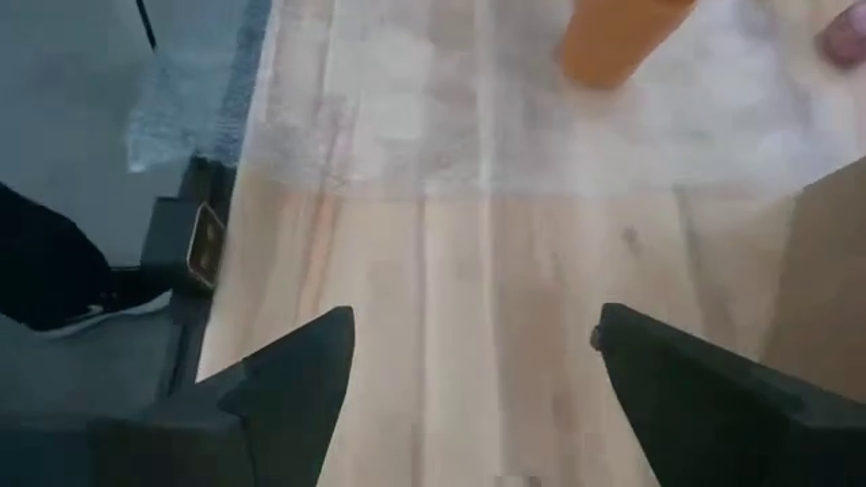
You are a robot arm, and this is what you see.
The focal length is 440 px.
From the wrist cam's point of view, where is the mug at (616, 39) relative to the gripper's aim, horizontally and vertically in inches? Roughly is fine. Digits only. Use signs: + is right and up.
6, 4
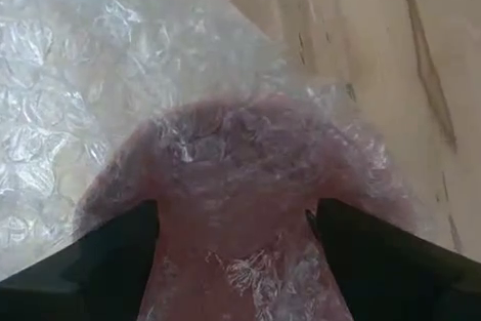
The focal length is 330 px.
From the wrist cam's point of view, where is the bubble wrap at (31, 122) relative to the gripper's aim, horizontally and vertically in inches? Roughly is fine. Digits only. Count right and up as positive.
-4, 0
